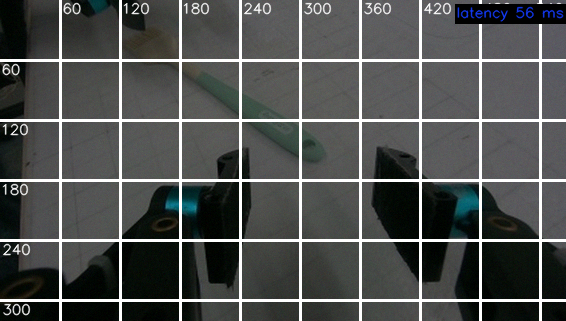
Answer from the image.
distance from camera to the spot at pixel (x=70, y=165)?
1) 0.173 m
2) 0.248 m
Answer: 1
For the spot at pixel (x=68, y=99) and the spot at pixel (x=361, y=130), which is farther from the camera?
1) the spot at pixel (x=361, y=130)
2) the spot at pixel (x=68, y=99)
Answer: 2
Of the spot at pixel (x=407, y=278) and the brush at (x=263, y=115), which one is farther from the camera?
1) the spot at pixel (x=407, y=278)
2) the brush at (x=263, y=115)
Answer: 2
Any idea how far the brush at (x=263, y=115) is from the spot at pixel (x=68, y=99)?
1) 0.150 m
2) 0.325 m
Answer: 1
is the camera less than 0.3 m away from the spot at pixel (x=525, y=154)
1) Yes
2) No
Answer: 1
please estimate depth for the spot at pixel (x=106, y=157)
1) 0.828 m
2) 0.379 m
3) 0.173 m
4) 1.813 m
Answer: 3
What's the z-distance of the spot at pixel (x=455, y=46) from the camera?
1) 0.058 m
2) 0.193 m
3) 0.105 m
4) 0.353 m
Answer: 2
